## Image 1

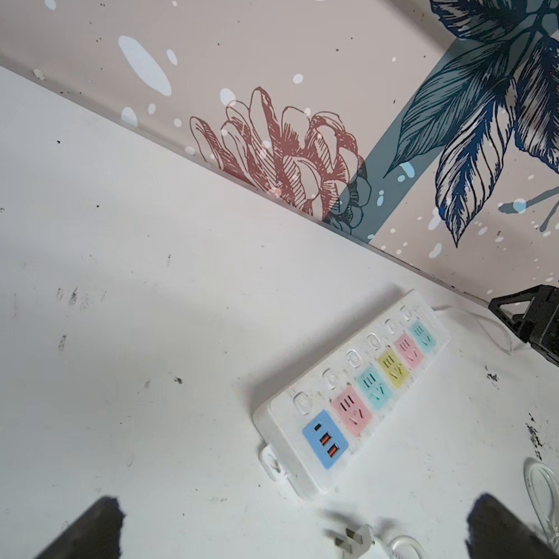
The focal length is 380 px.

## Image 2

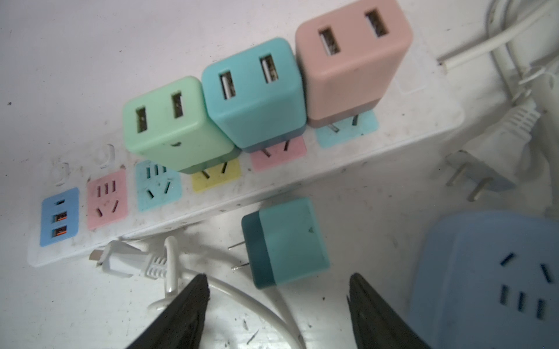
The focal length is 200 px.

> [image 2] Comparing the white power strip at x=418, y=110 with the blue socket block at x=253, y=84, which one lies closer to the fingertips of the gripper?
blue socket block
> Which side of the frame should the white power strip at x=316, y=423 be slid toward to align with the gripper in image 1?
left
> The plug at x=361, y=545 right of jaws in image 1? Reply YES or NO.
YES
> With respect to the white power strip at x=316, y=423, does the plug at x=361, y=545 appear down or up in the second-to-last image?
down
